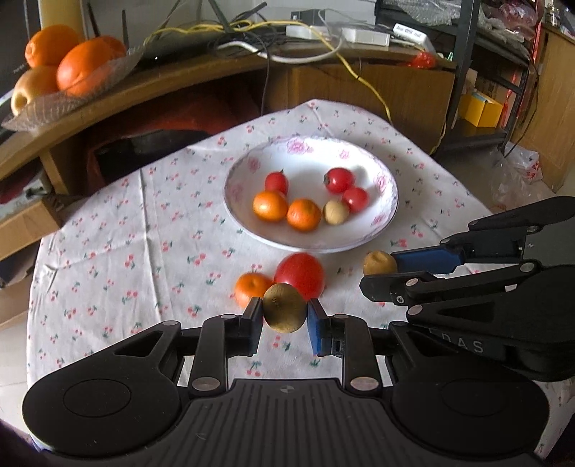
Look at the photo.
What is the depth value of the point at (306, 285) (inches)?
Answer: Somewhere near 7.7 inches.
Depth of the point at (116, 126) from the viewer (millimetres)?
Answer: Its depth is about 360 millimetres.
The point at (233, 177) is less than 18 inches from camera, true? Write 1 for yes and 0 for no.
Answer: 1
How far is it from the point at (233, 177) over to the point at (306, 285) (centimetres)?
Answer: I get 15.4 centimetres.
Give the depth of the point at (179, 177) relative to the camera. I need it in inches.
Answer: Its depth is about 13.2 inches.
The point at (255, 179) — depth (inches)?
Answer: Looks like 12.0 inches.
